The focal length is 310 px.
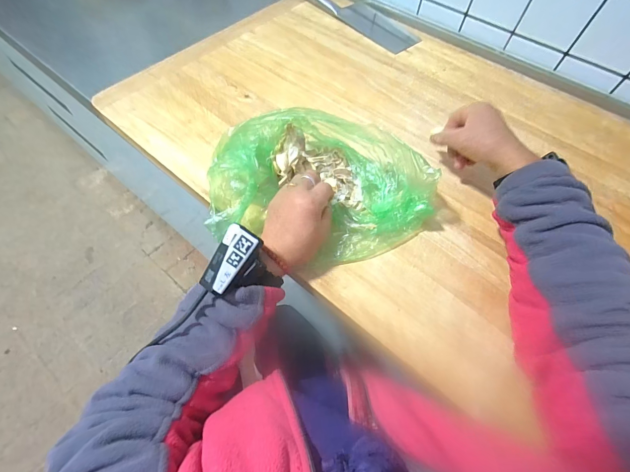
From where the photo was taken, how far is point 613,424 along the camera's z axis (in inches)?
8.39

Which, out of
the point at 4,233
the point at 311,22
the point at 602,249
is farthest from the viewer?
the point at 4,233

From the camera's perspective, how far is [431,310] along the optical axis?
0.36 metres

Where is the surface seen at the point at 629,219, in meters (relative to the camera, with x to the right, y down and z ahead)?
(0.446, -0.024, 0.442)

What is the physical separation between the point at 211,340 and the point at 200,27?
90.7 cm

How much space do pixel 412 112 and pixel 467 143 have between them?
0.604ft

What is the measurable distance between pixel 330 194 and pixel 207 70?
15.76 inches

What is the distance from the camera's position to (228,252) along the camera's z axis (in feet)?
0.97

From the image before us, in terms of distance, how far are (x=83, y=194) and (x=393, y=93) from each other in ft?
5.03

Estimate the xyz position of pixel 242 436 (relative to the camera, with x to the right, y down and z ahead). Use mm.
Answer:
(-55, 150, 232)

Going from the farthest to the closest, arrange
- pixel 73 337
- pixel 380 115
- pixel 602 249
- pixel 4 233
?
pixel 4 233 → pixel 73 337 → pixel 380 115 → pixel 602 249

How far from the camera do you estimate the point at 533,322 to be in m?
0.32

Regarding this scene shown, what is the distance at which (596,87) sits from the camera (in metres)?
0.57

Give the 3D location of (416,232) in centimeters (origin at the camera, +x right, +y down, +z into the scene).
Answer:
(13.6, -0.4, 41.5)

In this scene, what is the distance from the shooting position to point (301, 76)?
1.910 ft

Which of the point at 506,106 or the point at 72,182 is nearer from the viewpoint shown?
the point at 506,106

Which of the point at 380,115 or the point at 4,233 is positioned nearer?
the point at 380,115

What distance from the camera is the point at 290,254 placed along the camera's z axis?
0.34m

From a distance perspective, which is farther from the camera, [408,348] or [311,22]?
[311,22]

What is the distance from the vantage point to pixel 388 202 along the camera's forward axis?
41.4cm

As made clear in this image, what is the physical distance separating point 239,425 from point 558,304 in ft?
1.03

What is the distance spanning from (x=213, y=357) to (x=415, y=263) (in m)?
0.26

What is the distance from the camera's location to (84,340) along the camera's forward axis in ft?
3.79
